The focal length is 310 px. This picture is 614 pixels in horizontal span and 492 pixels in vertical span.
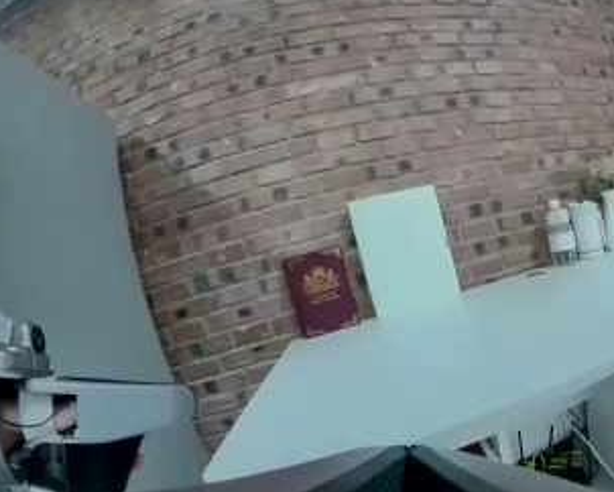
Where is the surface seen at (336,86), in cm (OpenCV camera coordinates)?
(6.6, -47.4, 89.4)

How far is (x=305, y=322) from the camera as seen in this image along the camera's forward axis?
81.6cm

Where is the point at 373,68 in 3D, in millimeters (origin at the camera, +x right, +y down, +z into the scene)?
(170, -547, 885)

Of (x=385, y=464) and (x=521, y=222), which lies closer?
(x=385, y=464)

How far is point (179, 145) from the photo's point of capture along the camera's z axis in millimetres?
938

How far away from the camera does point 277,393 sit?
1.564 ft

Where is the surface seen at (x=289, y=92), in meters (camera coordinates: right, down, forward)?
(-0.067, -0.449, 0.908)

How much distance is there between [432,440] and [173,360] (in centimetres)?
86.3

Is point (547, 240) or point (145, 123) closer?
point (547, 240)

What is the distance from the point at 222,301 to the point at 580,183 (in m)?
1.23

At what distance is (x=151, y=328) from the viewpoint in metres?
0.82

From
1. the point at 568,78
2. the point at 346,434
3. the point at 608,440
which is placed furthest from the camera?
the point at 568,78

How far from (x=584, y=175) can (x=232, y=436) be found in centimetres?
123.6

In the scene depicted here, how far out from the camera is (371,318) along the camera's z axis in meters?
0.83

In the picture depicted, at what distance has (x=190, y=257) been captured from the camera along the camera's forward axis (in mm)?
914

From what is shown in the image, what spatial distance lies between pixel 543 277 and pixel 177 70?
1258mm

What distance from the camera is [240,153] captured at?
91.4 cm

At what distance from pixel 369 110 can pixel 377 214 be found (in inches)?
12.93

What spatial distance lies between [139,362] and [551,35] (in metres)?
1.68

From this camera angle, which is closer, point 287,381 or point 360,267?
point 287,381

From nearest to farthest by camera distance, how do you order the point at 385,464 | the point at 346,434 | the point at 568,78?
the point at 385,464 → the point at 346,434 → the point at 568,78

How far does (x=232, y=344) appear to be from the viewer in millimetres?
887

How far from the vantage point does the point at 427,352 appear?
1.424 ft
